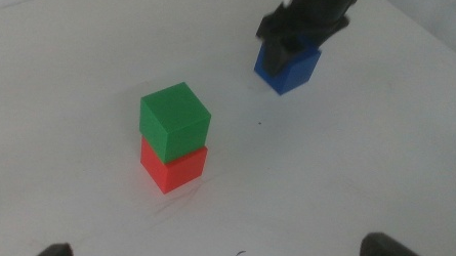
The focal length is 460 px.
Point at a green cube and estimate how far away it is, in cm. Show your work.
Location: (175, 117)
Edges: (161, 91), (189, 152)
Size in the image = √((189 - 161)² + (152 - 91)²) = 67 px
True size ≈ 6.9 cm
Distance = focal length · true size / size in the image = 460 · 6.9 / 67 = 47.4 cm
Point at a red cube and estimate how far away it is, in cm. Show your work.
Location: (175, 173)
Edges: (141, 163), (201, 172)
Size in the image = √((201 - 141)² + (172 - 163)²) = 61 px
True size ≈ 6.8 cm
Distance = focal length · true size / size in the image = 460 · 6.8 / 61 = 51.3 cm
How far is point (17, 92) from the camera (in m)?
0.59
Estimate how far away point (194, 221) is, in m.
0.50
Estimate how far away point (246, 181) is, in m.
0.54
